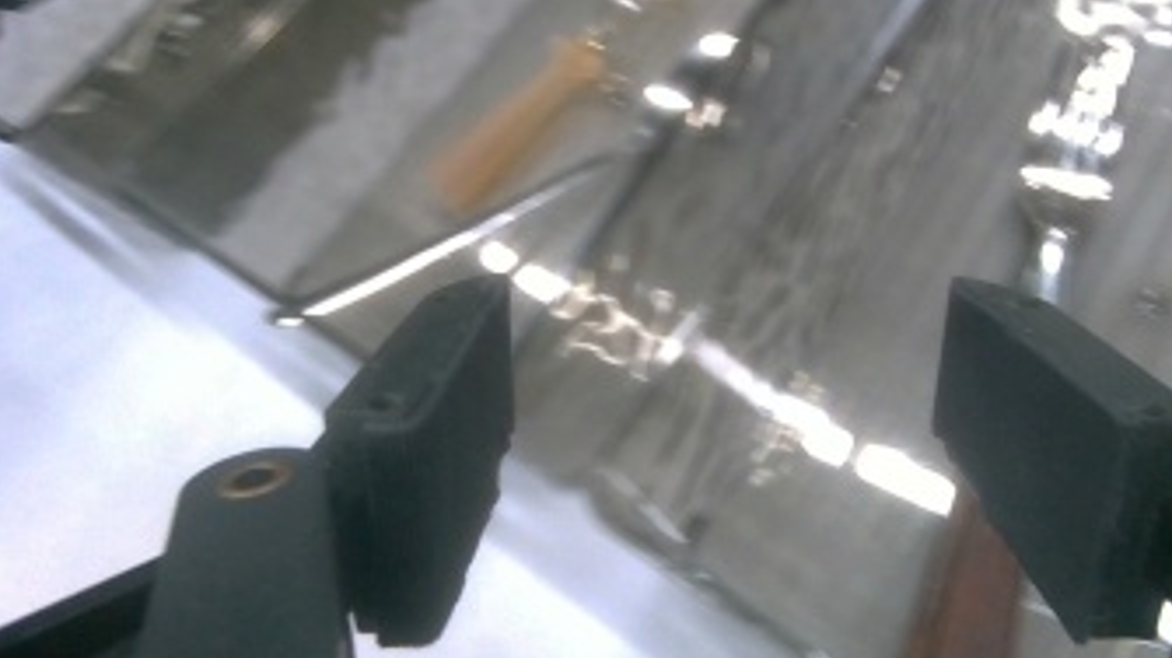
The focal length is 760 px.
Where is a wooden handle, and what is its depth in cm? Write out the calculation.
Location: (495, 148)
Edge pixels: (445, 198), (595, 47)
Size in pixels = √((595 − 445)² + (198 − 47)²) = 213 px
Real size ≈ 8.2 cm
Distance from the camera = focal length × real size ÷ size in pixels = 760 × 8.2 ÷ 213 = 29.3 cm
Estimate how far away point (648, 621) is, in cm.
20.2
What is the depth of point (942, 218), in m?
0.237
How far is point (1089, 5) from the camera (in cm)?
26.2
